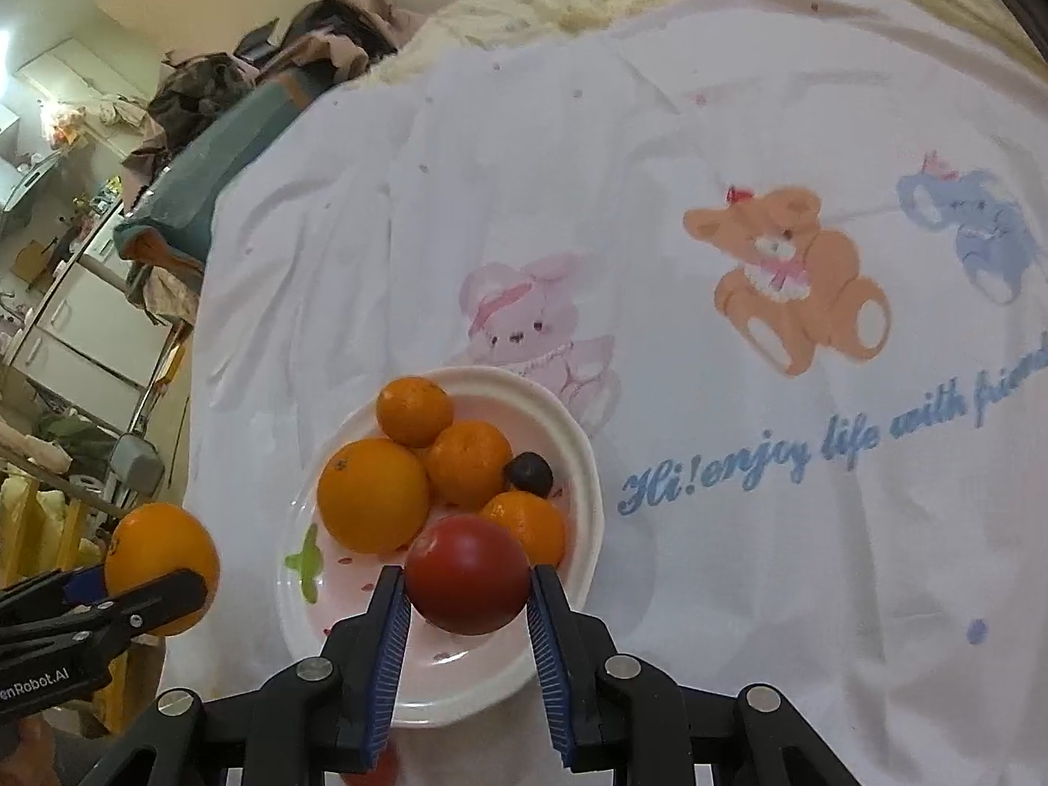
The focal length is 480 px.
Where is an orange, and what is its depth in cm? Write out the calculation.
Pixel: (373, 498)
Edge pixels: (359, 441), (387, 552)
Apparent size = √((387 − 359)² + (552 − 441)²) = 114 px
Actual size ≈ 6.1 cm
Distance = focal length × actual size ÷ apparent size = 480 × 6.1 ÷ 114 = 25.7 cm
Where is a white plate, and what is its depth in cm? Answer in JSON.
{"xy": [455, 678], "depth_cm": 20.5}
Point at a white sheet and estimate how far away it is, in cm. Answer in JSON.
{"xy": [361, 237], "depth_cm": 41.0}
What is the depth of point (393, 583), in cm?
11.4
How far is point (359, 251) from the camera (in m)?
0.401
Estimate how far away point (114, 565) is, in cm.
16.3
